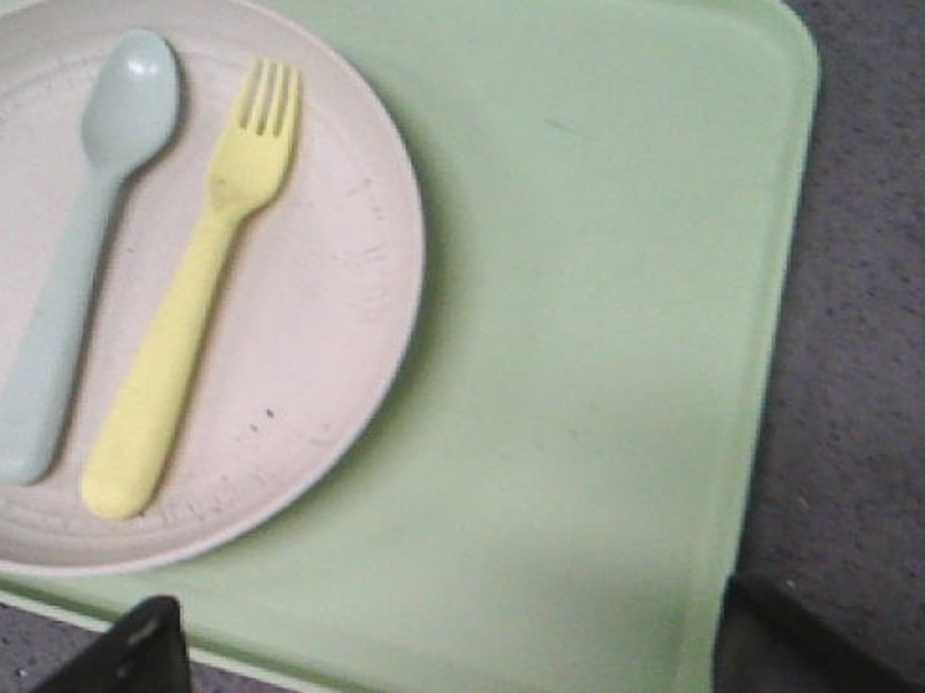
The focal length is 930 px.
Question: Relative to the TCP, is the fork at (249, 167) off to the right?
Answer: No.

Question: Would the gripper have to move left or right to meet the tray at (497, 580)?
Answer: Right.

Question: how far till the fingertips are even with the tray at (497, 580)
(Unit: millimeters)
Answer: 148 mm.

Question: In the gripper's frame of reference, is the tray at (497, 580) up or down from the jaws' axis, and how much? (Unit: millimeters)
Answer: 79 mm down.

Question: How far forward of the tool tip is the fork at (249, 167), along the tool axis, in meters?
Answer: 0.231 m.

